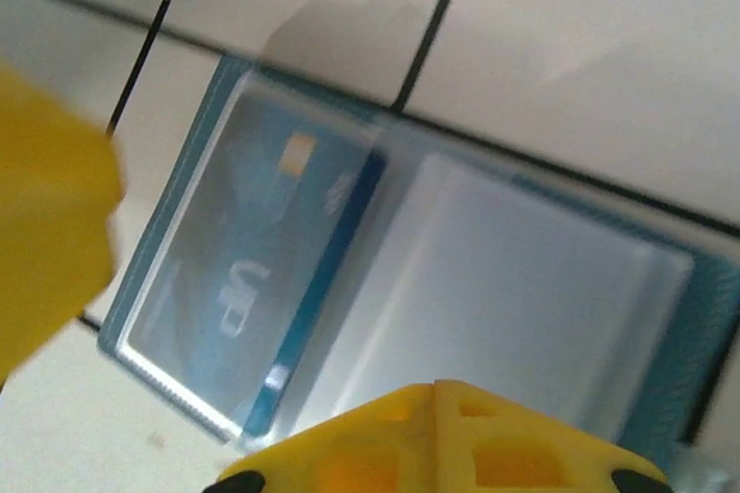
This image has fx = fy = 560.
how much left or right till im lined up with the pocketed card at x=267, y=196
left by 4.6 cm
In the camera on the hand, the pocketed card is how much up or down from the gripper center line?
up by 0.5 cm
